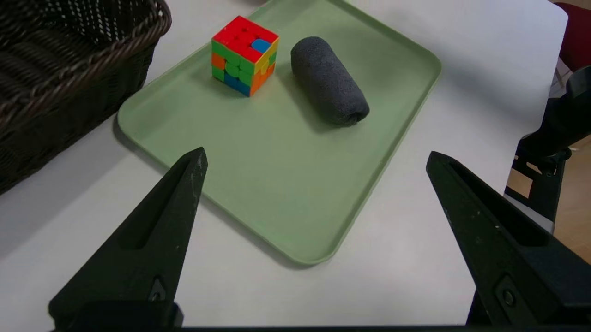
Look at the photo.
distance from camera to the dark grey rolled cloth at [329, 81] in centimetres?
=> The camera is 33.5 cm from the dark grey rolled cloth at [329, 81].
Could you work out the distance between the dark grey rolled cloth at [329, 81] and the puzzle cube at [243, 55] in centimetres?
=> Around 9.8 cm, point to point.
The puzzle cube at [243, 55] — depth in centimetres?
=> I'd say 31.2 cm.
